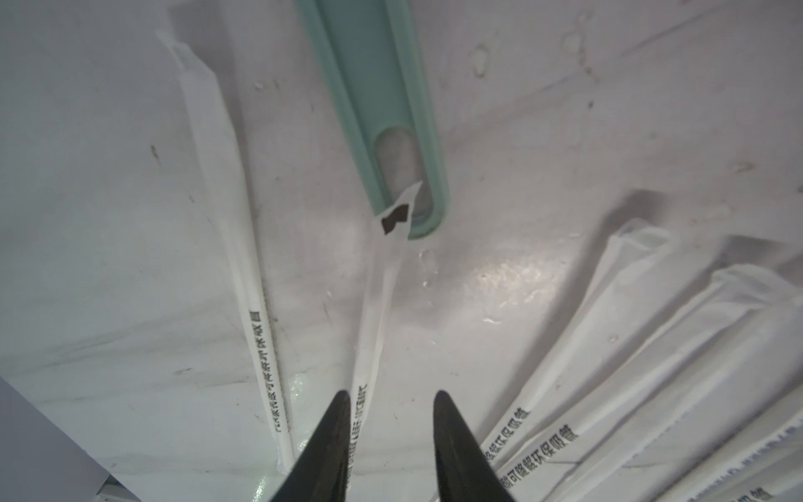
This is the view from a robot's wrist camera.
[request] Compute the left/right, up/down and forward/back components of the move to the mint-green slotted handle at pixel (x=390, y=109), in the hand frame. [inches] No need to be exact.
[reply] 0 inches left, 3 inches up and 0 inches forward from the fingertips.
